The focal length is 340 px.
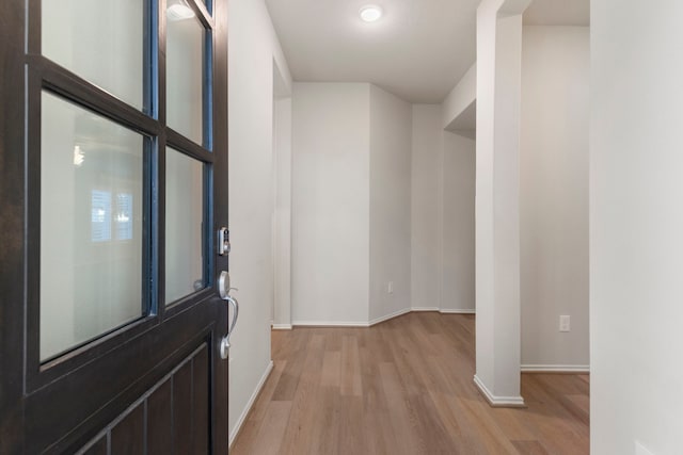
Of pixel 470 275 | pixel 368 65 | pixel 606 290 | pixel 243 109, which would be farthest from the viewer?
pixel 470 275

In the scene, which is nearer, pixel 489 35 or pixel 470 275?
pixel 489 35

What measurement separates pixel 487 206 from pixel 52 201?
87.3 inches

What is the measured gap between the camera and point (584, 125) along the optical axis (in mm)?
2596

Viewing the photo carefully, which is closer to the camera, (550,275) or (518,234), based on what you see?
(518,234)

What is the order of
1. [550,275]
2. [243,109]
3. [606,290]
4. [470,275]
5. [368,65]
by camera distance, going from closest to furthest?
1. [606,290]
2. [243,109]
3. [550,275]
4. [368,65]
5. [470,275]

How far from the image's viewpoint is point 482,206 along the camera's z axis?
89.9 inches

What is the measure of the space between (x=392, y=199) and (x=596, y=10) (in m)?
3.11

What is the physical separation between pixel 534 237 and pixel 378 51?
211 centimetres

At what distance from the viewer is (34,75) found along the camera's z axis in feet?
1.28

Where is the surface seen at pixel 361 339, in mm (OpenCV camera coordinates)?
(196, 1114, 3344)

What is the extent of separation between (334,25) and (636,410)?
9.46ft

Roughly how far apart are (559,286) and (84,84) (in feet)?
9.95

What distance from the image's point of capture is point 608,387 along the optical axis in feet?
3.39

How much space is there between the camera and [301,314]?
3764 millimetres

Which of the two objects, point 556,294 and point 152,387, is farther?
point 556,294

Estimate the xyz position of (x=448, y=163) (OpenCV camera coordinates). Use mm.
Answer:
(1410, -842, 4422)

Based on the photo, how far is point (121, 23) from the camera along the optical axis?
621mm

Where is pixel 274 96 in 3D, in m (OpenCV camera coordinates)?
(-0.72, -1.42, 3.64)

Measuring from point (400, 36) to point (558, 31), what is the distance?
3.98ft

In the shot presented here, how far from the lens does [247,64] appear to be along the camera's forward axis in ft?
6.52

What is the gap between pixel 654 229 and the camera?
86cm

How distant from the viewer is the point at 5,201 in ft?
1.18
